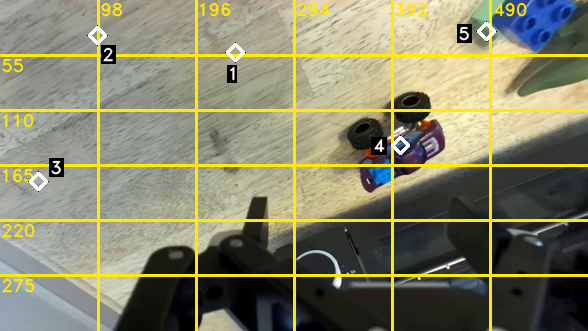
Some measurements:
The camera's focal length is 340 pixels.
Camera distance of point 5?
25.1cm
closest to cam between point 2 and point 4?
Point 2
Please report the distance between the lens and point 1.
22.7cm
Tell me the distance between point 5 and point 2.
26.7cm
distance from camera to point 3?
25.6cm
